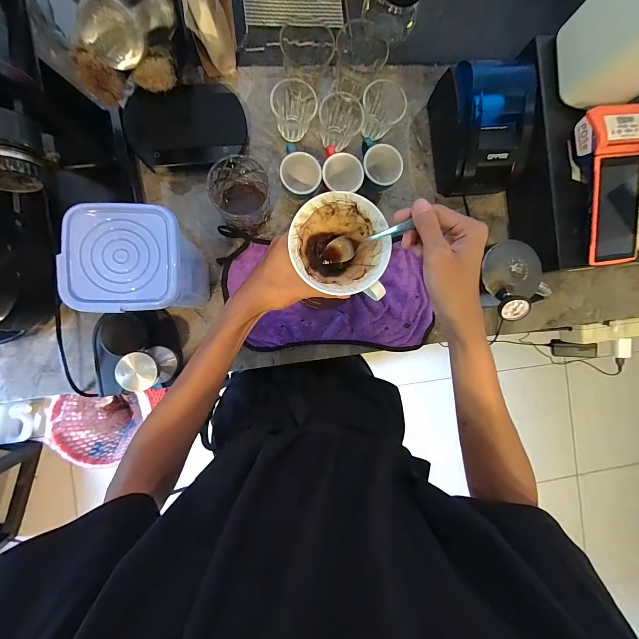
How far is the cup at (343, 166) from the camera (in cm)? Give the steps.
Opposite edges: (332, 145), (332, 191)
True size ≈ 7.3 cm
Size in the image = 191 − 145 = 46 px
Focal length ≈ 300 px
Distance = focal length × true size / size in the image = 300 × 7.3 / 46 = 47.6 cm
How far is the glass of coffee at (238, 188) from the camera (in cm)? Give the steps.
Opposite edges: (245, 155), (245, 232)
True size ≈ 11.8 cm
Size in the image = 232 − 155 = 77 px
Distance = focal length × true size / size in the image = 300 × 11.8 / 77 = 46.0 cm
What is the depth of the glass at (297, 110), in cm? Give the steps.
Opposite edges: (293, 77), (293, 143)
True size ≈ 10.5 cm
Size in the image = 143 − 77 = 66 px
Distance = focal length × true size / size in the image = 300 × 10.5 / 66 = 47.7 cm
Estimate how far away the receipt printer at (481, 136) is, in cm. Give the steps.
Opposite edges: (481, 61), (481, 194)
True size ≈ 22.1 cm
Size in the image = 194 − 61 = 133 px
Distance = focal length × true size / size in the image = 300 × 22.1 / 133 = 49.8 cm
